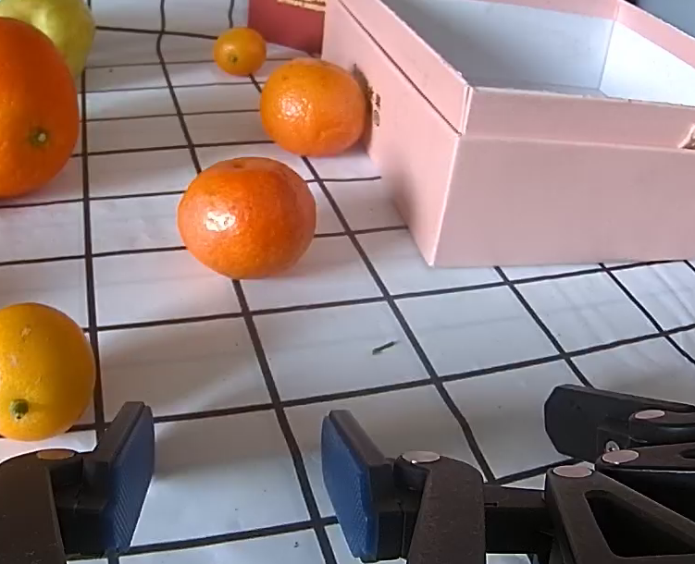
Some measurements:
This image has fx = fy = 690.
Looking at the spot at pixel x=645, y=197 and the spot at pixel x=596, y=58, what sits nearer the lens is the spot at pixel x=645, y=197.
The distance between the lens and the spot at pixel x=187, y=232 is 210 millimeters.
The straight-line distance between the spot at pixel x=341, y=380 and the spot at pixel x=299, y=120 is 134 millimeters.
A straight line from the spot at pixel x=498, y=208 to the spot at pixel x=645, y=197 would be 66 millimeters long.
